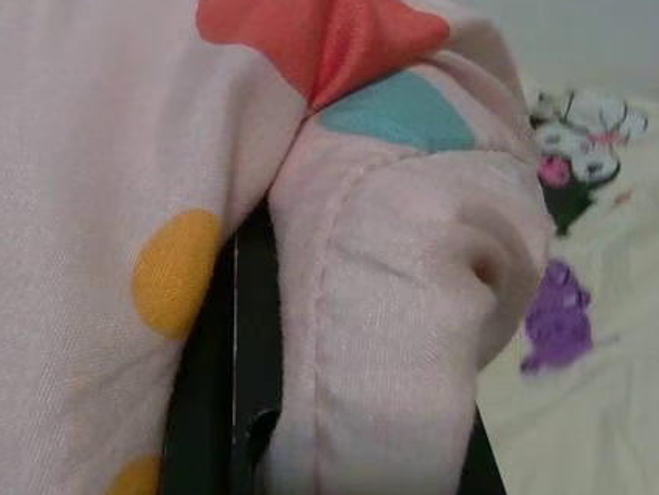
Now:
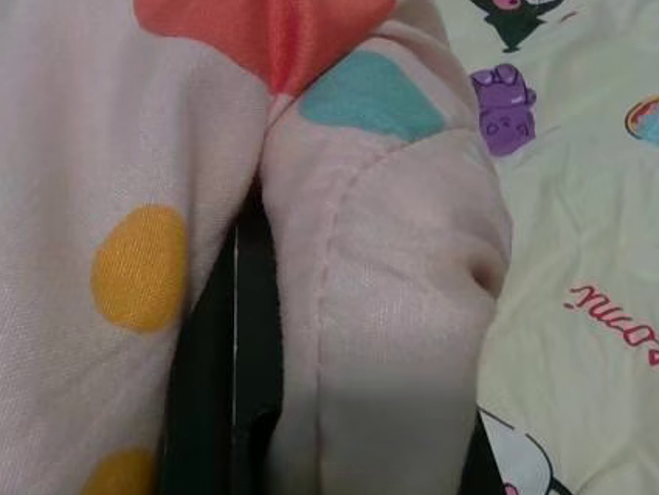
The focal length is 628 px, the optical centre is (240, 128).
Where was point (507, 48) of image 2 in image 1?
[558, 231]
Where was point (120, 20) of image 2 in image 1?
moved
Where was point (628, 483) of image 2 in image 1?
out of view
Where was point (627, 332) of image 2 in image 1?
out of view
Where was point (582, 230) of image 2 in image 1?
[653, 483]
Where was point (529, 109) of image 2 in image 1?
[584, 311]
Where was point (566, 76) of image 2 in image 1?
[623, 273]
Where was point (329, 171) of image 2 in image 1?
moved
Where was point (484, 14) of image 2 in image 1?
hidden
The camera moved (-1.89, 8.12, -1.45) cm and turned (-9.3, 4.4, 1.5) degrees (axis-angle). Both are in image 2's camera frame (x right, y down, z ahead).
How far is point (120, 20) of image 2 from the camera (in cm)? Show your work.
In image 1: it moved, so can't triangulate
Depth by eye ≈ 10.5 cm
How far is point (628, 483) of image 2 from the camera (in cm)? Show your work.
In image 1: out of view, so can't triangulate
Depth by eye ≈ 36.2 cm
